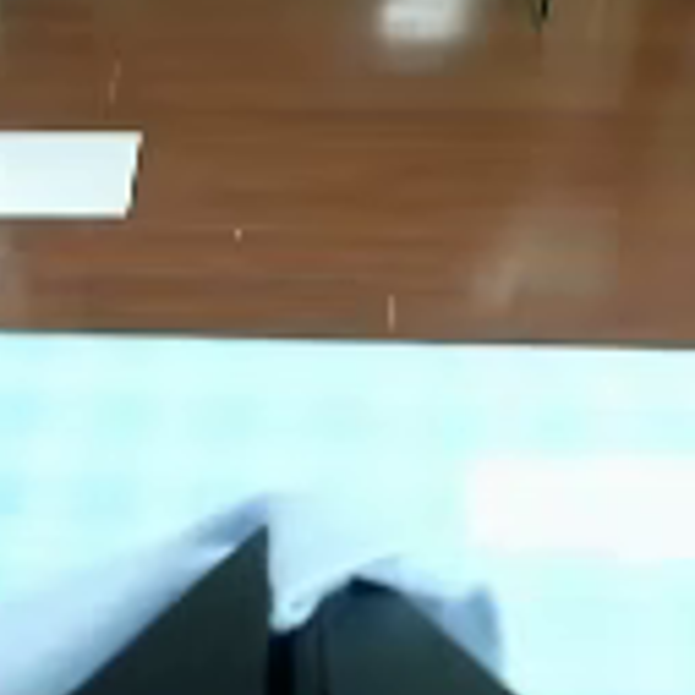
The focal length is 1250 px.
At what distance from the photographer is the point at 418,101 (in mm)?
1248

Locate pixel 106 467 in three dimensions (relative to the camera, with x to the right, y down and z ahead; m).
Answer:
(-0.167, 0.083, 0.861)

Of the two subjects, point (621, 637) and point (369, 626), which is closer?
point (369, 626)

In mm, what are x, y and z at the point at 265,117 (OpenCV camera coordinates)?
(-80, -224, 1216)

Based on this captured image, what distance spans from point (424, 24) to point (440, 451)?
0.635 m

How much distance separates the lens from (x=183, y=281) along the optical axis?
1036 mm

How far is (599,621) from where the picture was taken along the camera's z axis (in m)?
0.799

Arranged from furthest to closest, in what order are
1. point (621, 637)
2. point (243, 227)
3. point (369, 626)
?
point (243, 227), point (621, 637), point (369, 626)

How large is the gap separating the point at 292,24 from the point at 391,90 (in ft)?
0.541

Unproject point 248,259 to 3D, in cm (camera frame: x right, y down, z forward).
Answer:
(-8.4, -7.4, 105.9)

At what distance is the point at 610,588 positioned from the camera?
0.816m

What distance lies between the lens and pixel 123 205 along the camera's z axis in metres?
1.102

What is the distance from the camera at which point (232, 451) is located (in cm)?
87.7

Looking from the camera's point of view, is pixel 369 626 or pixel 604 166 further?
pixel 604 166

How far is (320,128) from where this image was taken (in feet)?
3.949

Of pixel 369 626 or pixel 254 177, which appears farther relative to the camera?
pixel 254 177

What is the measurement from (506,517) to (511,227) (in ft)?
1.115

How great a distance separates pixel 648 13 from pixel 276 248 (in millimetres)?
571

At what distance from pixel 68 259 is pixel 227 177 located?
0.176 m

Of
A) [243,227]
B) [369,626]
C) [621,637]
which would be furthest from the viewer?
[243,227]

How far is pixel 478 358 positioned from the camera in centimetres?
95.3

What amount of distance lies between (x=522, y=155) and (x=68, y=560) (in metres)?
0.602

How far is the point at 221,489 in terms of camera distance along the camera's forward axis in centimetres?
85.3
